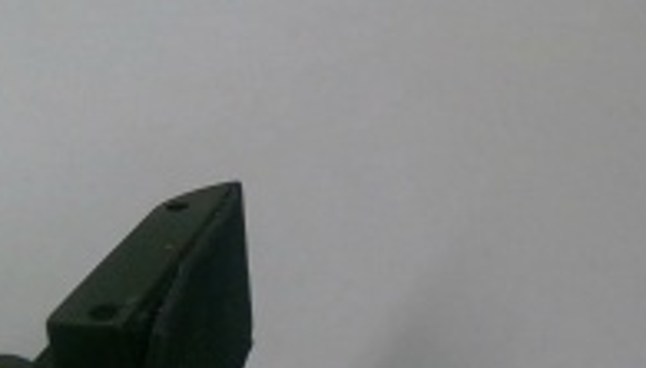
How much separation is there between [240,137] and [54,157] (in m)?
0.046

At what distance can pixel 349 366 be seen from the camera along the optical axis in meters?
0.156

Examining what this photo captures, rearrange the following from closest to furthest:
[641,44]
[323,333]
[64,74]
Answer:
[323,333] < [64,74] < [641,44]

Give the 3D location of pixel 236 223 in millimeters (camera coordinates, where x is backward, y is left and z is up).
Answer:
(-98, 11, -5)

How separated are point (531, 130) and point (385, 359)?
0.285 ft

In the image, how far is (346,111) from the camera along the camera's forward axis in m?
0.206

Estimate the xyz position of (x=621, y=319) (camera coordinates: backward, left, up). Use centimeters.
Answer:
(-16.6, -7.2, -3.3)

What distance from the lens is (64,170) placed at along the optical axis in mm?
187

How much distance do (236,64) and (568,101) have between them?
100 millimetres

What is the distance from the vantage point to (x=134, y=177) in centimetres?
18.7

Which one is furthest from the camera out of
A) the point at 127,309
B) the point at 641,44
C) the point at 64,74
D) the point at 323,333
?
the point at 641,44

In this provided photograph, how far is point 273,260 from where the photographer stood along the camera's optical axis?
0.173 m

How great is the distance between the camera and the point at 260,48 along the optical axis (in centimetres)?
22.1

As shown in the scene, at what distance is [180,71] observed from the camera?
0.212 m

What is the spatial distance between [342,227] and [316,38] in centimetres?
7.2

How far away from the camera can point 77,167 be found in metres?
0.188

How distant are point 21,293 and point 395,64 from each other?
0.393 ft

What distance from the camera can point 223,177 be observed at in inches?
7.42

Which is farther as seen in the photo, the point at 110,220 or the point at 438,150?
the point at 438,150

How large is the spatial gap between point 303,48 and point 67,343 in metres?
0.163

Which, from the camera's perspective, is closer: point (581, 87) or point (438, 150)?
point (438, 150)

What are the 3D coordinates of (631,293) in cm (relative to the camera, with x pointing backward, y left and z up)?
(-17.0, -7.7, -2.7)
